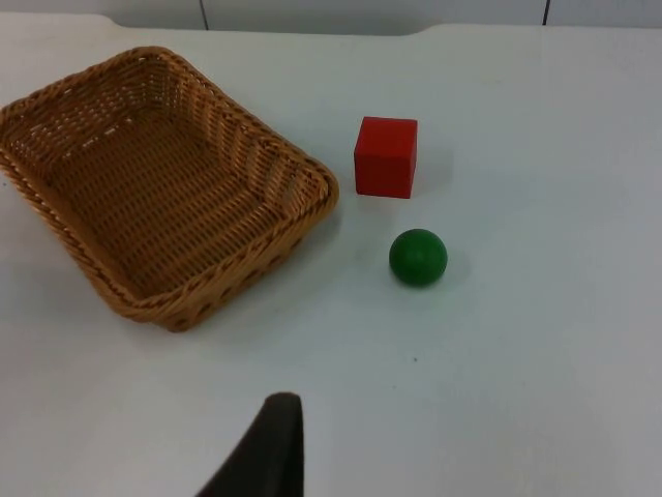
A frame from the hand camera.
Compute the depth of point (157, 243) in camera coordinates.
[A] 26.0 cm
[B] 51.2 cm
[B] 51.2 cm
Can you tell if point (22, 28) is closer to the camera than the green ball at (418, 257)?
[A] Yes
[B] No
[B] No
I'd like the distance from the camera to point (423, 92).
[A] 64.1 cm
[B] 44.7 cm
[A] 64.1 cm
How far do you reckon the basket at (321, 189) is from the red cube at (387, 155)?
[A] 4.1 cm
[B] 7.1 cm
[B] 7.1 cm
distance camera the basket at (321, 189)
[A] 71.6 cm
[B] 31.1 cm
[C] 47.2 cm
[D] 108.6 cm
[C] 47.2 cm
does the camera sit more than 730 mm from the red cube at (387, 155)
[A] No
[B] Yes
[A] No
